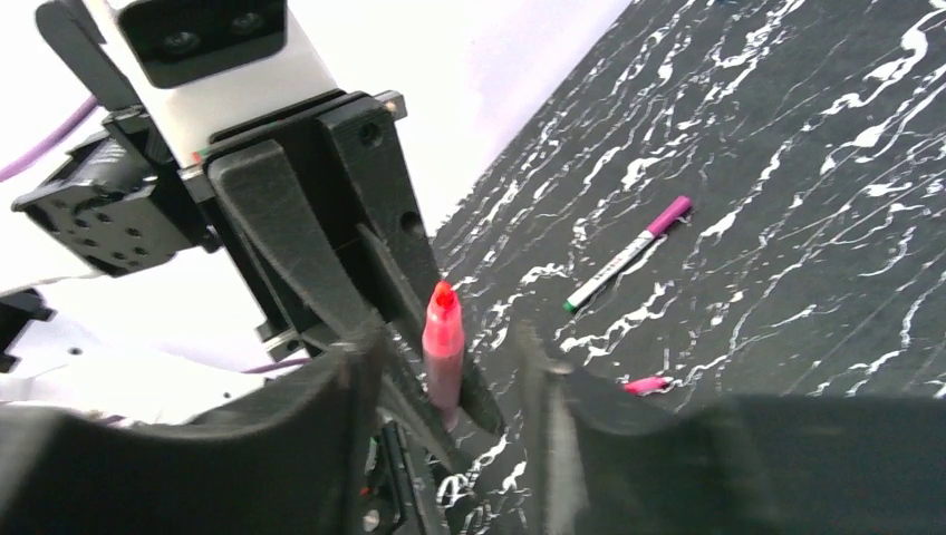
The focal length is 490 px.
how far in front of the tool tip is the magenta cap, along the approach
(Unit: cm) -> Roughly 22.4 cm
fingertips—the pink pen at (x=444, y=340) distance (cm)? -> Roughly 2.4 cm
Which way should I jog the tool to line it up with the magenta cap, left or right? -> Right
